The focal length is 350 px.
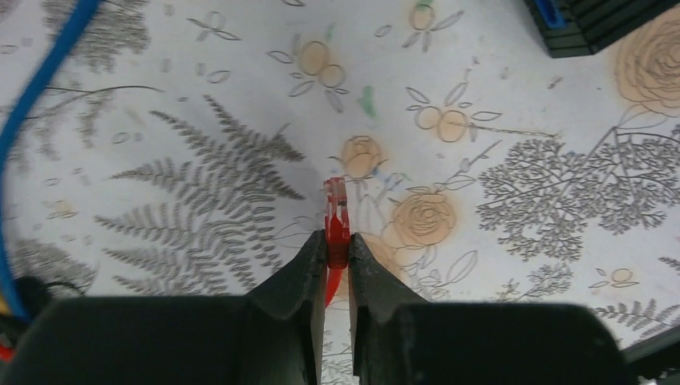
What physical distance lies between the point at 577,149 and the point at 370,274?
10.1 centimetres

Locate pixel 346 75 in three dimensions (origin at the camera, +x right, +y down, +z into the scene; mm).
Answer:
(2, -47, 136)

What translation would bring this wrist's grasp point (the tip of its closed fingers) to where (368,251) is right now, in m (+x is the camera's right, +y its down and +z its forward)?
(0.011, 0.000, -0.030)

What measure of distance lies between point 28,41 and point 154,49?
0.194 ft

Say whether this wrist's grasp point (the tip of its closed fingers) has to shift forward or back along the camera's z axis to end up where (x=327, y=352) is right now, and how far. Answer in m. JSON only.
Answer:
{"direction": "forward", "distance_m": 0.043}

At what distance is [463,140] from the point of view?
13.9cm

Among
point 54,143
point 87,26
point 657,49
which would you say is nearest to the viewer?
point 657,49

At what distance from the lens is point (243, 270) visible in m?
0.18

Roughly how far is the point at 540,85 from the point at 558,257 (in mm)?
76

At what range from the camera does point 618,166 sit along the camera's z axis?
13.4 centimetres

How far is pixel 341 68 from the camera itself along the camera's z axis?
0.444 feet

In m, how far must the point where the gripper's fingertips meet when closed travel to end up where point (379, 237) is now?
0.02

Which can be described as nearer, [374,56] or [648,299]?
[374,56]

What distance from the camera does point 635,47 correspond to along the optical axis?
119 millimetres

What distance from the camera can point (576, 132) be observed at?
5.17 inches

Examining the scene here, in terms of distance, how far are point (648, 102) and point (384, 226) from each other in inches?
4.30

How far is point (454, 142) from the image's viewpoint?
14.0cm

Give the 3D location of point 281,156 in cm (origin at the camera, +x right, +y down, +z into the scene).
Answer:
(-2.6, -1.8, 15.2)

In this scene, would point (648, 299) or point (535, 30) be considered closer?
point (535, 30)

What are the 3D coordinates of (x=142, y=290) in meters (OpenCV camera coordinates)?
(-0.114, 0.054, 0.196)

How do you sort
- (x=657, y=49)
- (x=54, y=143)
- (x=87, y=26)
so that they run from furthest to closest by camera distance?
(x=54, y=143)
(x=87, y=26)
(x=657, y=49)

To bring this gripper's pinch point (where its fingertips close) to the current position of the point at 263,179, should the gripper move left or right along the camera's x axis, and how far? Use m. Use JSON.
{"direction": "left", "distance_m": 0.034}

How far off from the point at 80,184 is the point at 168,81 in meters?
0.08

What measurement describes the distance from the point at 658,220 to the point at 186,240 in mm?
213

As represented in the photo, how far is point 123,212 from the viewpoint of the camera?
0.579 ft

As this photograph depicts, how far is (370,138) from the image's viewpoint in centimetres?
14.4
